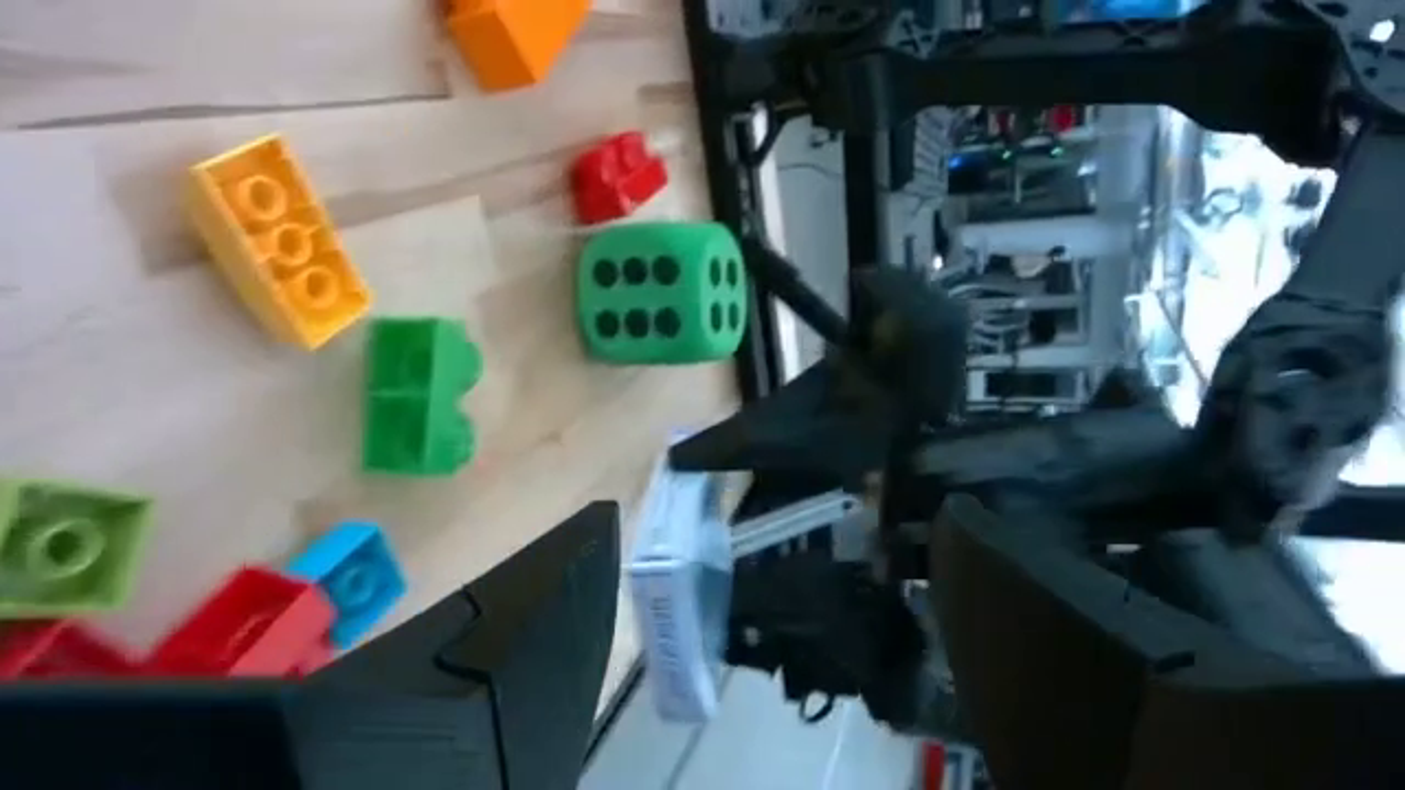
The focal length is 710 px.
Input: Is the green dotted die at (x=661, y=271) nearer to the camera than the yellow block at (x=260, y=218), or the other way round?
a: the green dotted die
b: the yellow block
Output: b
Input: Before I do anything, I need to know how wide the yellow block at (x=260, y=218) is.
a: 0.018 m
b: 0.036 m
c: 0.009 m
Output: b
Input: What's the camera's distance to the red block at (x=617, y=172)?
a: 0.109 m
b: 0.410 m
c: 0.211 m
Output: b
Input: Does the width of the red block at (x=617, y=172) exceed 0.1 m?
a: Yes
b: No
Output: b
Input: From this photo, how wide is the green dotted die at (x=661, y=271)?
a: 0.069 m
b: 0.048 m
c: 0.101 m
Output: c
